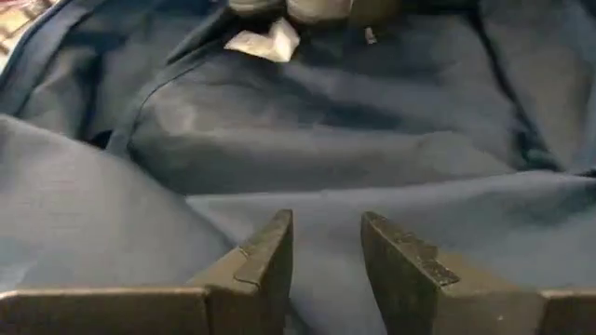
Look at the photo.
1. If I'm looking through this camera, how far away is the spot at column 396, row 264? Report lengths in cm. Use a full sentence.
The range from the camera to the spot at column 396, row 264 is 8 centimeters.
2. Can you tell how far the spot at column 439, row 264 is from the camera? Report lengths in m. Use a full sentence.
Along the camera's viewing axis, the spot at column 439, row 264 is 0.07 meters out.
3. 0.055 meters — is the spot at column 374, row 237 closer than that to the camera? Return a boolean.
False
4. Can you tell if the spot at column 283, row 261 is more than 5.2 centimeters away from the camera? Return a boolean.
True
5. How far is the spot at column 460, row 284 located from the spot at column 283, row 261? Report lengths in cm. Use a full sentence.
The distance separating the spot at column 460, row 284 and the spot at column 283, row 261 is roughly 4 centimeters.
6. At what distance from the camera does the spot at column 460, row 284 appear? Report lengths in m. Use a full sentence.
From the viewpoint of this photo, the spot at column 460, row 284 is 0.06 meters away.
